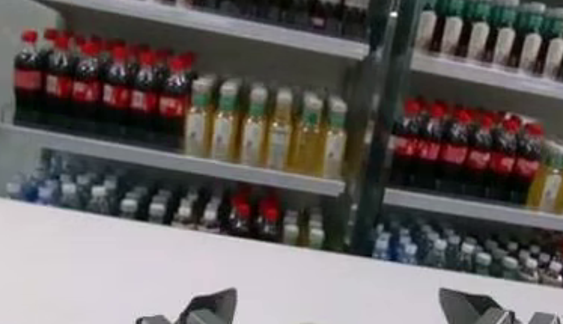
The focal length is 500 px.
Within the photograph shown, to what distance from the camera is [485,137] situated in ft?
4.331

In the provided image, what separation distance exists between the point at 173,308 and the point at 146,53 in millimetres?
1000

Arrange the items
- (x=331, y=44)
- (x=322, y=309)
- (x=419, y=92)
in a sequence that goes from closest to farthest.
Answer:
(x=322, y=309) → (x=331, y=44) → (x=419, y=92)

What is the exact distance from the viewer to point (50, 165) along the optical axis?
4.919 ft

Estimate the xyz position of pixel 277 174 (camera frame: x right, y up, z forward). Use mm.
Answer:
(-7, -32, 1291)

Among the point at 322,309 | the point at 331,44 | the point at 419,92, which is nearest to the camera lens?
the point at 322,309

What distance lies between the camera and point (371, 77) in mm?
1214

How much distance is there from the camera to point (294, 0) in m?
1.290

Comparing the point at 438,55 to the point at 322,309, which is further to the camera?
the point at 438,55

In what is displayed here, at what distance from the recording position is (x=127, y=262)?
0.499m

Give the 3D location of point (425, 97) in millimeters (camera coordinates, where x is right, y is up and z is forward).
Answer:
(458, 205, 1546)

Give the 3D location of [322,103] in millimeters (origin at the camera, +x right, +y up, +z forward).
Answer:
(115, 159, 1348)

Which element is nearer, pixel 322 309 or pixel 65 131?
pixel 322 309

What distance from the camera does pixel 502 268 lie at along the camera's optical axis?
135.4 cm

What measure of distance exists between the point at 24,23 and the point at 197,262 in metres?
1.370

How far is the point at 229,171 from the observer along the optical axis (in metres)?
1.290

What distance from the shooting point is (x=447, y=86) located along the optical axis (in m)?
1.549

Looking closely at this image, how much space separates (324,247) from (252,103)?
45.3 cm

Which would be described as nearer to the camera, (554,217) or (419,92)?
(554,217)

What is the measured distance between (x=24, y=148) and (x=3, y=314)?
118.2cm

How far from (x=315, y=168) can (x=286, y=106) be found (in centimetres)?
18.0

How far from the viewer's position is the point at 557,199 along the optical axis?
52.54 inches

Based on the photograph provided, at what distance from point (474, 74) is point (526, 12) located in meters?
0.220
